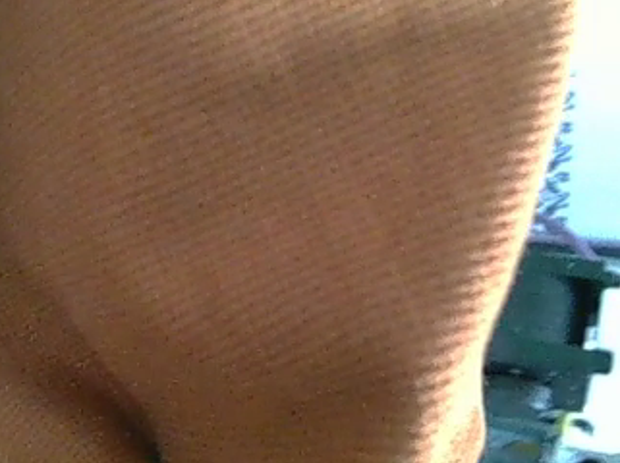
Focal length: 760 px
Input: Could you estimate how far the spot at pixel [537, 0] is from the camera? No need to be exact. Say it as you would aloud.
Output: Fifty-seven millimetres.
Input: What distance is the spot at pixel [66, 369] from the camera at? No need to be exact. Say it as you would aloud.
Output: Seventy-one millimetres.
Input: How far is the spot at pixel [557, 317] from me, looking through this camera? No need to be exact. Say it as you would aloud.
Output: Four hundred nineteen millimetres.
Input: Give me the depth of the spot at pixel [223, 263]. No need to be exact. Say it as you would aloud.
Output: Sixty millimetres.
